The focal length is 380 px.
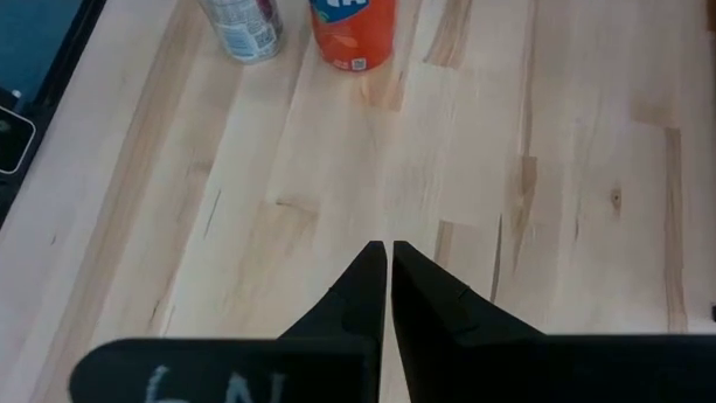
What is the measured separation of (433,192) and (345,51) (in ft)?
0.404

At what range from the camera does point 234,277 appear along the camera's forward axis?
10.66 inches

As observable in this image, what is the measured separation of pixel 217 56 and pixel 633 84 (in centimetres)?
34.4

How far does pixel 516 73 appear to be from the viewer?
309mm

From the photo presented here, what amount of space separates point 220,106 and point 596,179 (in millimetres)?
299

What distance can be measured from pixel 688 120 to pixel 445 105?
0.192m

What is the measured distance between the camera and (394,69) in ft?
1.019

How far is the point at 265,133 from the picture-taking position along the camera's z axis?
297 mm

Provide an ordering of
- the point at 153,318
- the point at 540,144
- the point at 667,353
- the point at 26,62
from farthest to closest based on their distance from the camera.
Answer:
the point at 26,62
the point at 540,144
the point at 153,318
the point at 667,353

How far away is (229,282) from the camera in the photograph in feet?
0.885

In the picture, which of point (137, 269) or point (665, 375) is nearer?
point (665, 375)

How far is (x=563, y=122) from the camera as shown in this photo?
0.297 m

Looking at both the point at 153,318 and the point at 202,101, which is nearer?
the point at 153,318

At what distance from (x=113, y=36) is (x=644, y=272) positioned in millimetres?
461

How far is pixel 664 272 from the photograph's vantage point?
0.268 m

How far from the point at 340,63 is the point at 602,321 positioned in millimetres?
266

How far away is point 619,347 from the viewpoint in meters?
0.035

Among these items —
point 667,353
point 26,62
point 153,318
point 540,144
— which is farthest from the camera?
point 26,62

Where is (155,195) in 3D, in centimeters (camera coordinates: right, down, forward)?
(-15.3, -0.4, 28.6)

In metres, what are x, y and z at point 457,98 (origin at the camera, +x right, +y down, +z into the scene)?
(0.080, -0.083, 0.303)

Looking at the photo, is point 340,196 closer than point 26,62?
Yes

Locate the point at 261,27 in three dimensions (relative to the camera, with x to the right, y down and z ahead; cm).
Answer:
(-7.1, -12.8, 27.6)

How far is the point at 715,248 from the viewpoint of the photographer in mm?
272
